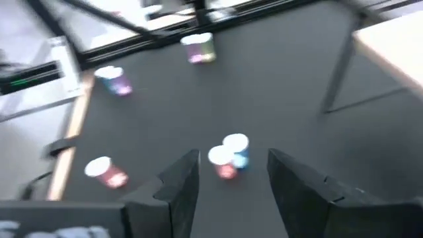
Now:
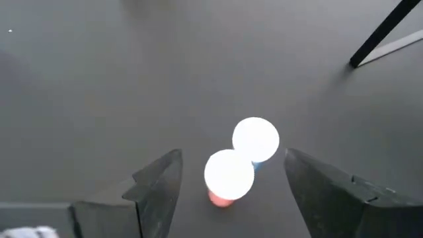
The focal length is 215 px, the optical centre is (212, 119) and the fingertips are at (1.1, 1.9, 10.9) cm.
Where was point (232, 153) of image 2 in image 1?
[223, 147]
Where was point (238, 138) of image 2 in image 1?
[226, 141]
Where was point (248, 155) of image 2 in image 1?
[231, 149]
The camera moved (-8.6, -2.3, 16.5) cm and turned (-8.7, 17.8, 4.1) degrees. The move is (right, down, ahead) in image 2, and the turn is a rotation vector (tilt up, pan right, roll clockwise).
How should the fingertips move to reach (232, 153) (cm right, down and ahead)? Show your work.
In image 1: (223, 147)
Lens distortion: small
Corrected for the turn = (223, 147) rotated by (8.7, -17.8, -4.1) degrees = (156, 116)
Parallax in x = 156 - 232 = -76 px
Pixels from centre = 156 - 212 = -56 px
Depth = (focal length * move right - pixels from centre * move ahead) / parallax = (215 * (-8.6) - (-56) * 16.5) / (-76) = (-1849 - (-924)) / (-76) = -925 / (-76) = 12.2 cm
Right of the camera = (x - centre x) * depth / focal length = (232 - 212) * 12.2 / 215 = 1.1 cm
Down from the camera = (y - centre y) * depth / focal length = (153 - 119) * 12.2 / 215 = 1.9 cm
Offset = (right, down, depth) - fingertips = (1.1, 1.9, 12.2) - (1.1, 1.9, 10.9) = (0.0, 0.0, 1.3) cm
Between the fingers? maybe
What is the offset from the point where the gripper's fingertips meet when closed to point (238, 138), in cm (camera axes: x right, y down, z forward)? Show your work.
In image 1: (226, 141)
Lens distortion: small
Corrected for the turn = (226, 141) rotated by (8.7, -17.8, -4.1) degrees = (159, 110)
Parallax in x = 159 - 238 = -79 px
Pixels from centre = 159 - 212 = -53 px
Depth = (focal length * move right - pixels from centre * move ahead) / parallax = (215 * (-8.6) - (-53) * 16.5) / (-79) = (-1849 - (-874.5)) / (-79) = -974.5 / (-79) = 12.3 cm
Right of the camera = (x - centre x) * depth / focal length = (238 - 212) * 12.3 / 215 = 1.5 cm
Down from the camera = (y - centre y) * depth / focal length = (138 - 119) * 12.3 / 215 = 1.1 cm
Offset = (right, down, depth) - fingertips = (1.5, 1.1, 12.3) - (1.1, 1.9, 10.9) = (0.4, -0.8, 1.4) cm
Between the fingers? no
